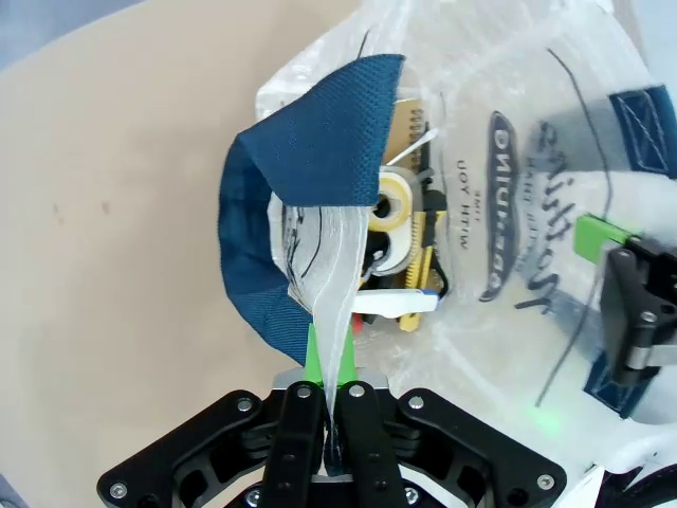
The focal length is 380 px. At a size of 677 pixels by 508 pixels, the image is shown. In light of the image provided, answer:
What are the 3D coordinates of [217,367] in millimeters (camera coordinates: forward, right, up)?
(372, -134, -99)

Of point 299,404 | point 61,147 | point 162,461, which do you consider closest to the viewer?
point 162,461

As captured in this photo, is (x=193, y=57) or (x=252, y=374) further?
(x=252, y=374)

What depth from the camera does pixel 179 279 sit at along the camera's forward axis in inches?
13.60

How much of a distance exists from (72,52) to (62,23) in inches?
1.64

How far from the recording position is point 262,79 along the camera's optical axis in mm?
328

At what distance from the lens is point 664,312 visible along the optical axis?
0.094 meters

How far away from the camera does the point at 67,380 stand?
12.78 inches

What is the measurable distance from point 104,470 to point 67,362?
148mm

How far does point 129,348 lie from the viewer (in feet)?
1.122

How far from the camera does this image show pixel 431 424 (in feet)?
0.303

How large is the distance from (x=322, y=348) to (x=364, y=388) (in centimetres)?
2.2

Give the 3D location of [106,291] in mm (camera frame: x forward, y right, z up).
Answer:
(325, -236, -19)

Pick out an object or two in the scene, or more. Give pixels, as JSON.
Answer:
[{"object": "navy handle", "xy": [318, 139]}]

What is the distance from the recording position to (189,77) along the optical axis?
308mm

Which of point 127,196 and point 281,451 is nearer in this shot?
point 281,451

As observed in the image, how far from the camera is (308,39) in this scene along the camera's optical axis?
0.331 metres

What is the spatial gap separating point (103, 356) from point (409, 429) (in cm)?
36.2
